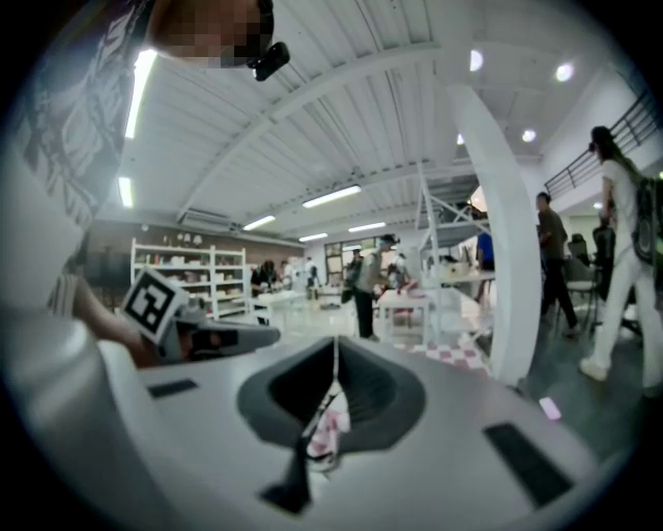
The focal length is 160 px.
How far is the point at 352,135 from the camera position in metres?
1.765

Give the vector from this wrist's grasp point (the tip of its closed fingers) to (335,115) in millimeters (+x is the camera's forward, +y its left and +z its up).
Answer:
(1331, -4, 1754)

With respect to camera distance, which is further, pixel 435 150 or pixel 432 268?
pixel 435 150

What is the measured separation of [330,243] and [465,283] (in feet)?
16.140

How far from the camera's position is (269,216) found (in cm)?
363.0

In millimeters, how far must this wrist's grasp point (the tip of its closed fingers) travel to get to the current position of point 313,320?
3693

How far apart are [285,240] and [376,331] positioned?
14.278 ft

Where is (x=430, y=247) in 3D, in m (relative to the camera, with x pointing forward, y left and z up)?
(2.240, -1.518, 0.195)

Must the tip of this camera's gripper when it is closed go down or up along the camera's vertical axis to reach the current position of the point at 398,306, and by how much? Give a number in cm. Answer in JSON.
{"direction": "down", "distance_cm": 47.7}

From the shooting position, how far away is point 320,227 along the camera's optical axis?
5.215 metres

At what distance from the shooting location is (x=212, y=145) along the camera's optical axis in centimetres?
151.6

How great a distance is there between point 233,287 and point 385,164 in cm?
504.2

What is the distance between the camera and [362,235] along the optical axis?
4843 millimetres

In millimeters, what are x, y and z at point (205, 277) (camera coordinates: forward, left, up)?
(3434, 3486, -480)

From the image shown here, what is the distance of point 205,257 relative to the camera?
3431mm

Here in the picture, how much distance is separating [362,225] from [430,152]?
114.05 inches

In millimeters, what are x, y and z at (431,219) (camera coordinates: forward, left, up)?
(1067, -744, 312)

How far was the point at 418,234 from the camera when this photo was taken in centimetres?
492.2

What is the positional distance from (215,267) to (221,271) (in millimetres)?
363

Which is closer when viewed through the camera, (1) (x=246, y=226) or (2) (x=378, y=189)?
(2) (x=378, y=189)

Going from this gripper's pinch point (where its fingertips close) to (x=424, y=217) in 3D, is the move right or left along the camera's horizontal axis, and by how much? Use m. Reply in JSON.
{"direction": "right", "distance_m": 1.343}

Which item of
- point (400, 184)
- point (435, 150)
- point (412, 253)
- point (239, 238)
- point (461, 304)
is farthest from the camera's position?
point (412, 253)

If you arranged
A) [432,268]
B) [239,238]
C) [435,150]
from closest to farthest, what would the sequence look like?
[432,268], [435,150], [239,238]

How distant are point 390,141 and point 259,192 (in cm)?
269.6

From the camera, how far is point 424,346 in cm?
78.2

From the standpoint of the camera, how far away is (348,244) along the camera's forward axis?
16.258 feet

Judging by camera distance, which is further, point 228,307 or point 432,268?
point 228,307
